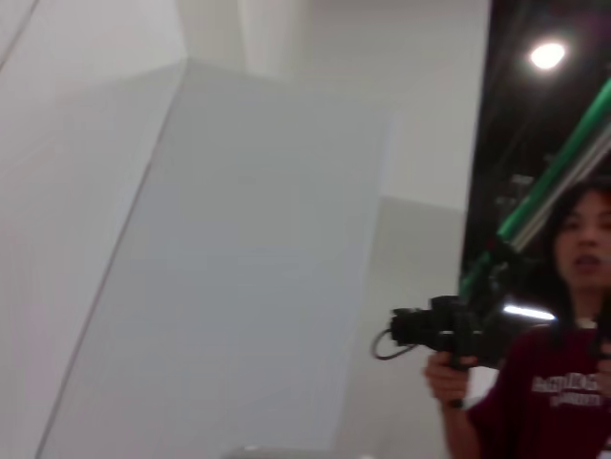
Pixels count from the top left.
| distance from camera to the point at [415, 88] | 243 cm |
| the point at [507, 180] z distance from camera | 556 cm |
| depth to the point at [389, 405] | 188 cm |
